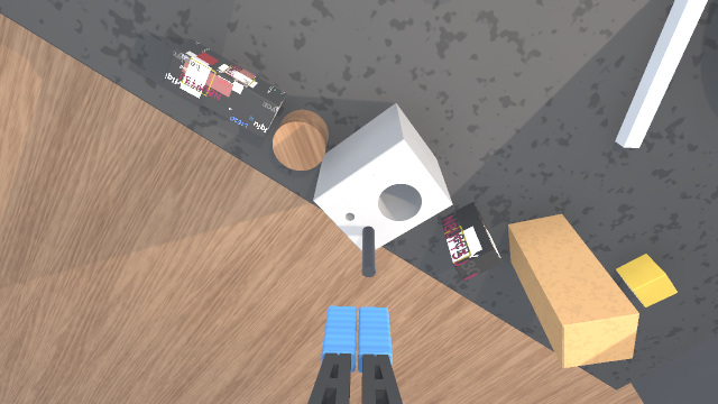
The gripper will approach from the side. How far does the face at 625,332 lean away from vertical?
~90 degrees.
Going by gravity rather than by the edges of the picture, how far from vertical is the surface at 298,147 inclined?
~90 degrees.
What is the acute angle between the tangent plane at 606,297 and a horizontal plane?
~90 degrees.
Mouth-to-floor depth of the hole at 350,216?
~0.7 cm.
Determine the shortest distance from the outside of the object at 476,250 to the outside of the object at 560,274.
~2.4 cm.
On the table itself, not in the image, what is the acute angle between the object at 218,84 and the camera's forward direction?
~60 degrees.
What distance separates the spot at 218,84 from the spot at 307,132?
~5.8 cm.
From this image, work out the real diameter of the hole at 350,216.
~0.6 cm.
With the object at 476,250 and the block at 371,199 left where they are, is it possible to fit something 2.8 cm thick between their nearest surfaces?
Yep.
